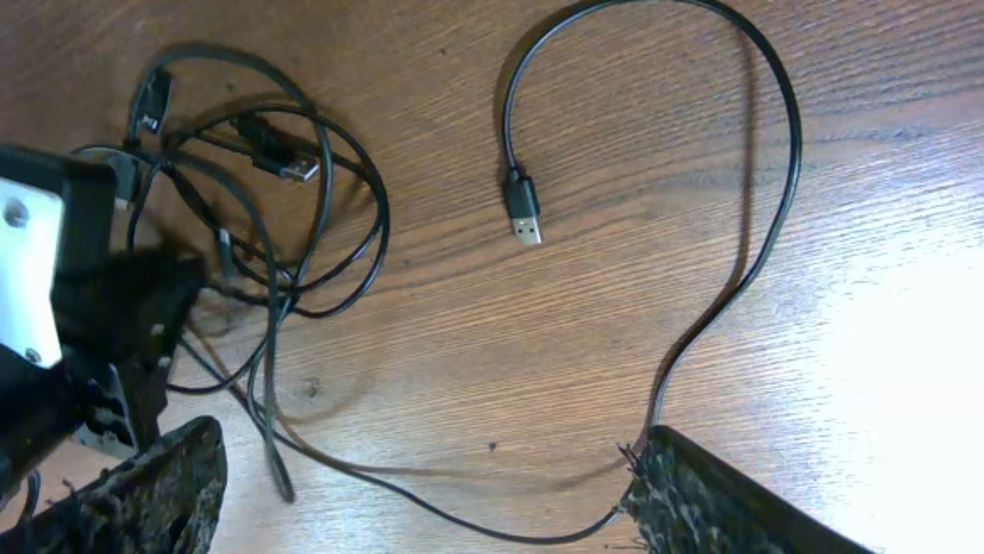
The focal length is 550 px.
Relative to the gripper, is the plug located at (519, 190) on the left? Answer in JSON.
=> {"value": false}
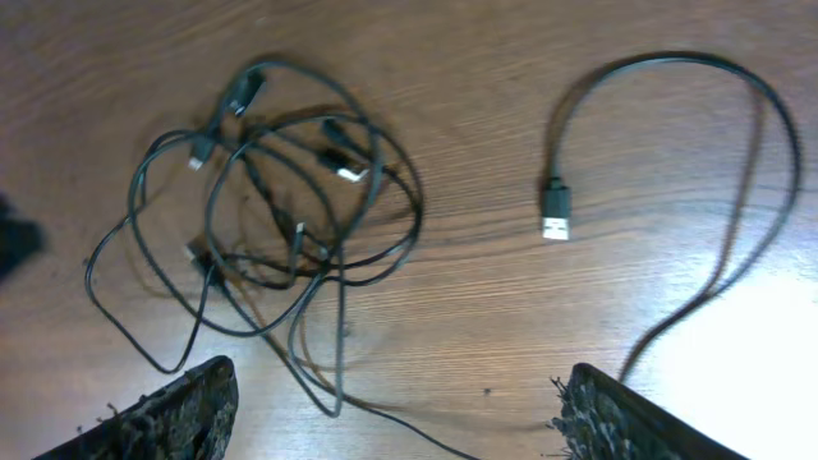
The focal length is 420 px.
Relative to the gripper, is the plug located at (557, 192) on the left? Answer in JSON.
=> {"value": false}
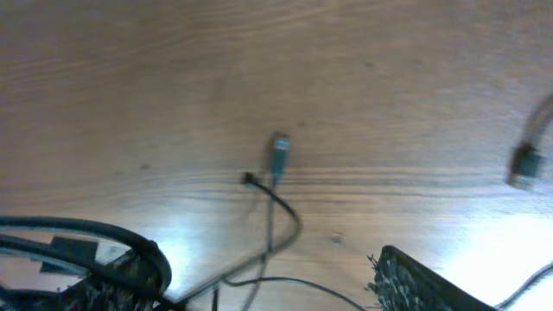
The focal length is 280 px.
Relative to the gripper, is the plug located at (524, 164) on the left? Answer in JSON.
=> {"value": false}
